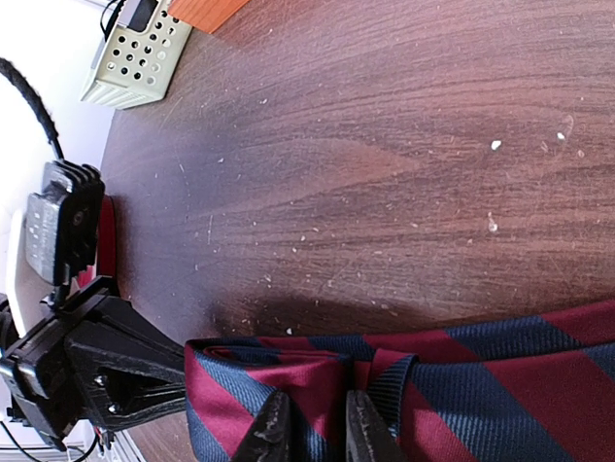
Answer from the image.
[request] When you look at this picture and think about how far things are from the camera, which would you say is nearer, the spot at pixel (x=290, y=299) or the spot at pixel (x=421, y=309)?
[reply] the spot at pixel (x=421, y=309)
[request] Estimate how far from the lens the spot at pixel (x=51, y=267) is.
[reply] 4.5 inches
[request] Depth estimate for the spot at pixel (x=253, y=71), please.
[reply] 7.6 inches
